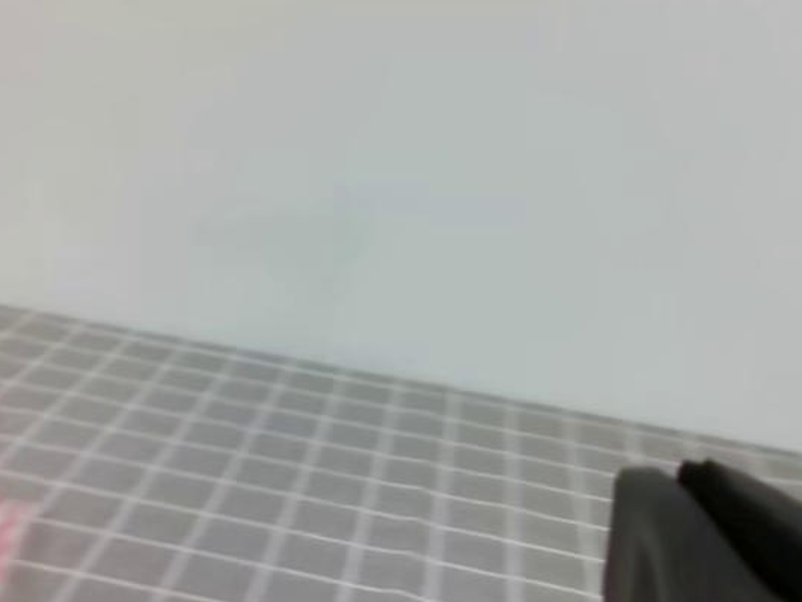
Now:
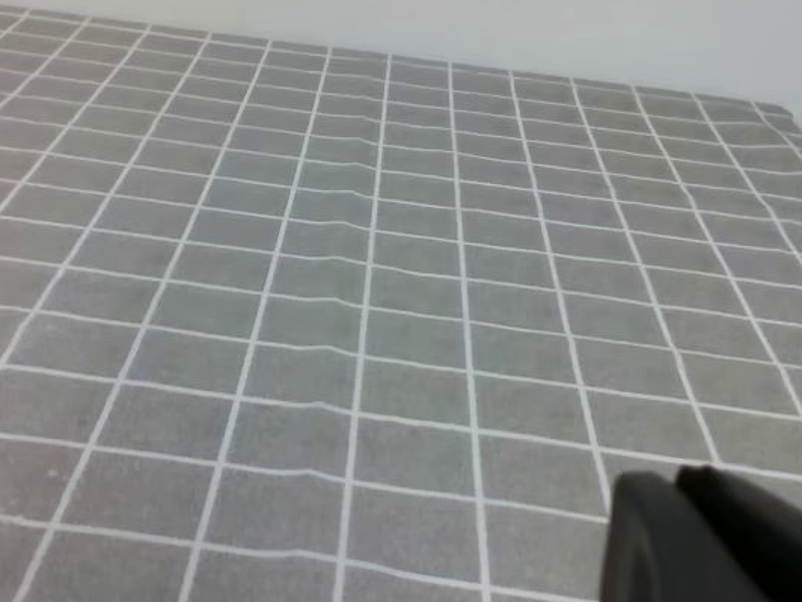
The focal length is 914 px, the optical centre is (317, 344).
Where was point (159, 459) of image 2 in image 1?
out of view
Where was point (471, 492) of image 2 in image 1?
out of view
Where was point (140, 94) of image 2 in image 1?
[221, 428]
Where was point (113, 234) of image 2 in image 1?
[184, 599]
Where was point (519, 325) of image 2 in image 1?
out of view
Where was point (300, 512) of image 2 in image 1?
out of view
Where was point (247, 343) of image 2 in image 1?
out of view
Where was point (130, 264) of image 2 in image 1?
out of view
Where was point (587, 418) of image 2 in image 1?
out of view
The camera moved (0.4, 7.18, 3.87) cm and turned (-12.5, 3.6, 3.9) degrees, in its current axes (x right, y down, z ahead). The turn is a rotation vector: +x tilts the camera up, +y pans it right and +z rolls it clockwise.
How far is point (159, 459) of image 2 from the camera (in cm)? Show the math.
Match in image 1: out of view, so can't triangulate
Depth ≈ 27.6 cm
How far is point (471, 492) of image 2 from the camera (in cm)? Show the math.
Match in image 1: out of view, so can't triangulate
Depth ≈ 28.0 cm
